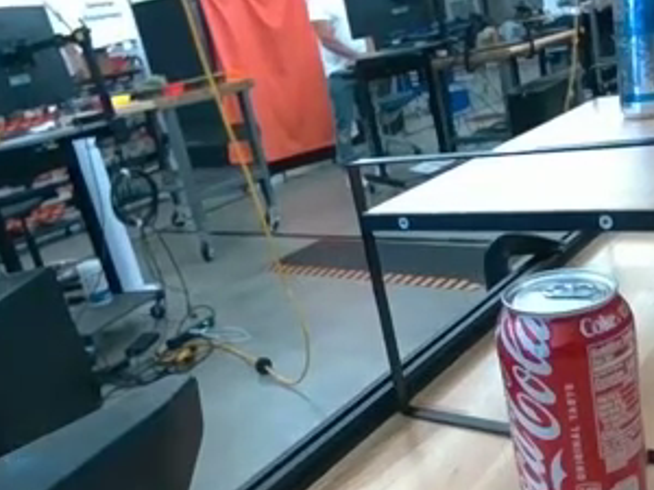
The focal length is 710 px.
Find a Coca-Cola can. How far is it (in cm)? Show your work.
Position in the image: (567, 347)
Edges: (508, 409), (638, 394)
Span in pixels = √((638 - 508)² + (409 - 394)²) = 131 px
True span ≈ 6.1 cm
Depth = focal length × true span / span in pixels = 710 × 6.1 / 131 = 33.1 cm
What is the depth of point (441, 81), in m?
4.746
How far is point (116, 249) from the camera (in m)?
3.679
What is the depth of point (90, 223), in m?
3.602
